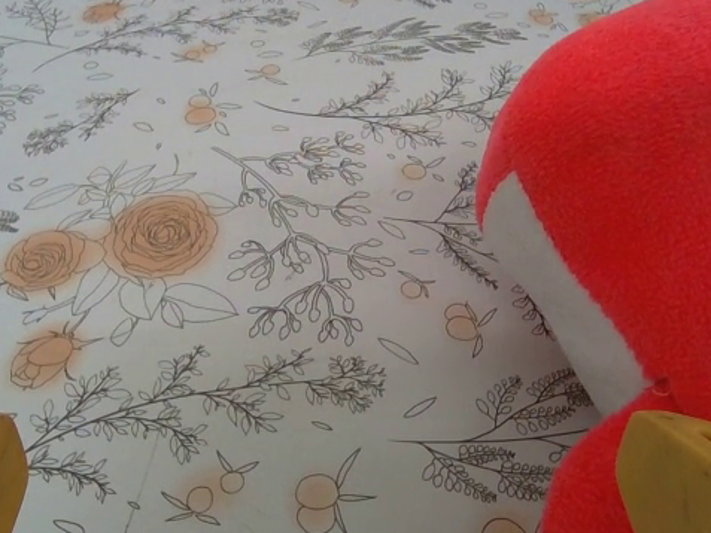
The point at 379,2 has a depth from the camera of 30.2 cm.
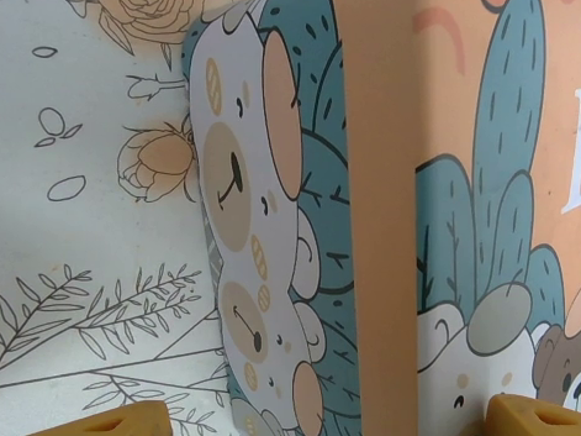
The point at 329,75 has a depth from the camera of 7.6 cm.
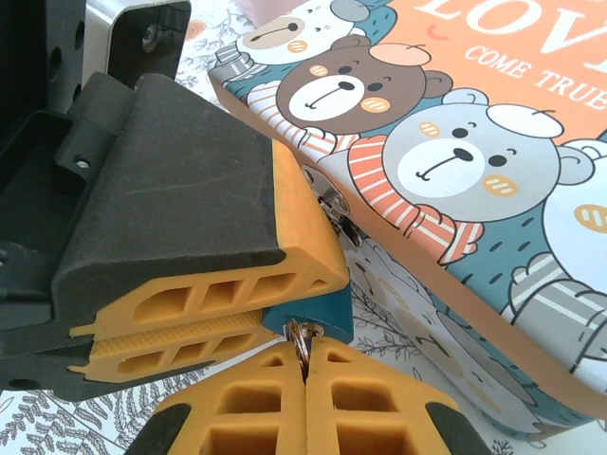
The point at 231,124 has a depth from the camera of 9.0 cm.
